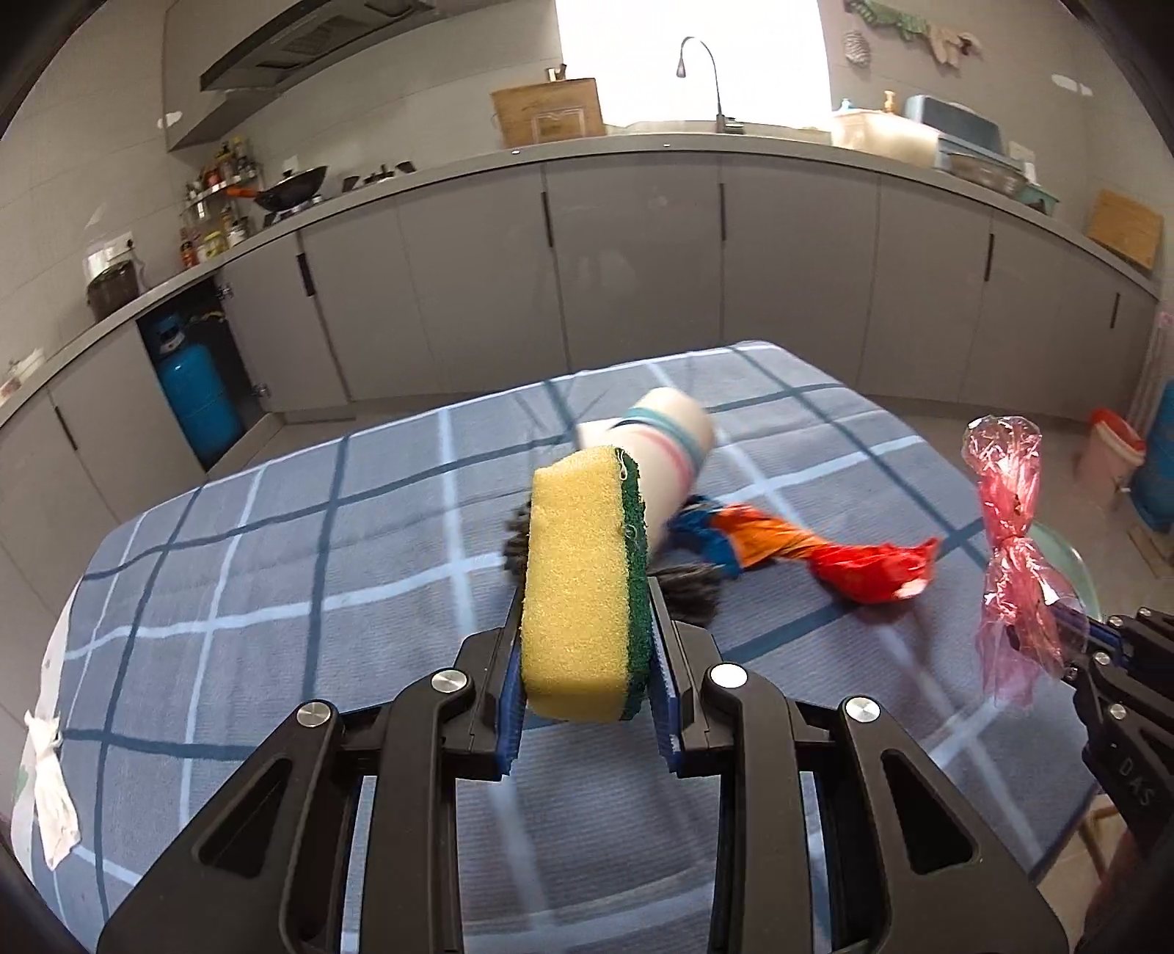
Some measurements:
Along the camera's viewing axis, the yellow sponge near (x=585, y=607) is 3.8 inches out.
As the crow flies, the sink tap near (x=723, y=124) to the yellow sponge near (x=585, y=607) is 62.5 inches.
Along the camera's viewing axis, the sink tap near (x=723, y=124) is 41.9 inches out.
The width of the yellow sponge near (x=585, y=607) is 1.1 inches.
